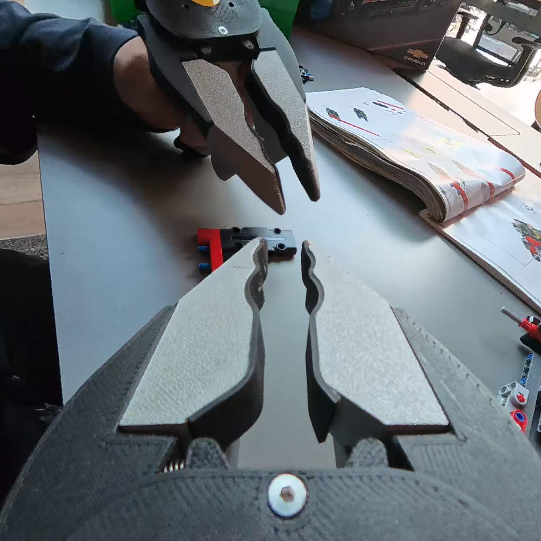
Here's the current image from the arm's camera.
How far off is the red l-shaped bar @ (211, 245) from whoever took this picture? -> Around 226 millimeters.
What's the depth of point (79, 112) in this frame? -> Around 286 millimeters.
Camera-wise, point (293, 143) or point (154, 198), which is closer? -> Point (293, 143).
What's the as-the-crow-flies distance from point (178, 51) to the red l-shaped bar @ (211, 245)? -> Around 116 millimeters.
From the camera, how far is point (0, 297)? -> Around 306 millimeters.
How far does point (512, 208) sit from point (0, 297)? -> Around 533 millimeters.
